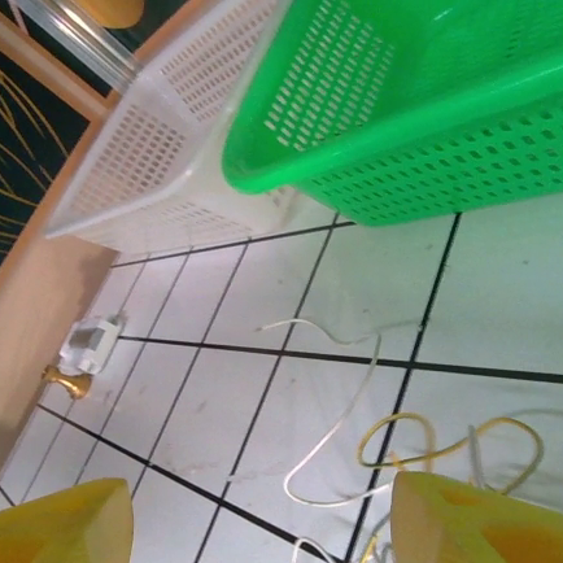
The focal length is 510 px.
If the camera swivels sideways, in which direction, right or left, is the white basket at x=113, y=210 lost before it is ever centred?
Right.
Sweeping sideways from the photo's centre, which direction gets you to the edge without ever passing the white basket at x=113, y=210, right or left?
Right.
